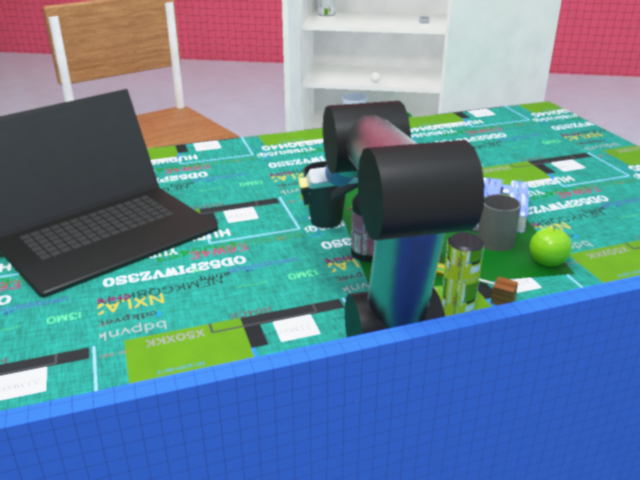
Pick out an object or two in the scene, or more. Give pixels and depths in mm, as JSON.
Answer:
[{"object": "mug", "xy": [499, 222], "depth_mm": 1171}, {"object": "cube", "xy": [504, 291], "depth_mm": 1035}]

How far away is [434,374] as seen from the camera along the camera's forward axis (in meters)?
0.634

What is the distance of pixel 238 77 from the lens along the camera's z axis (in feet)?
14.086

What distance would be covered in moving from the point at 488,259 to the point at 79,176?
80.8 cm

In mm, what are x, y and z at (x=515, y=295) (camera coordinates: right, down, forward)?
(315, 89, 1057)

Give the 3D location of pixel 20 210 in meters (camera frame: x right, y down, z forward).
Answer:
(-0.566, -0.056, 1.241)

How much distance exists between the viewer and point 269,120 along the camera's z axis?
3.583 meters

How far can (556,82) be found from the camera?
4193 mm

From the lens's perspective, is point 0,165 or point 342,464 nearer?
point 342,464

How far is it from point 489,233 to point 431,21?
119.5 cm

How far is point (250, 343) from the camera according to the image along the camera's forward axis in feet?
3.186

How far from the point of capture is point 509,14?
189.6 cm

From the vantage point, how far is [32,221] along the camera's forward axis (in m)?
1.254

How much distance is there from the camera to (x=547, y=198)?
1387 millimetres

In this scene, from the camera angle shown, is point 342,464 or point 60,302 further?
point 60,302

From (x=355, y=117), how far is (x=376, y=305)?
0.845ft

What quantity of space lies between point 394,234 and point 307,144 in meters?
1.062

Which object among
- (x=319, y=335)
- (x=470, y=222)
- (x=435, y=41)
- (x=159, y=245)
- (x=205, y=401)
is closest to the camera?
(x=205, y=401)
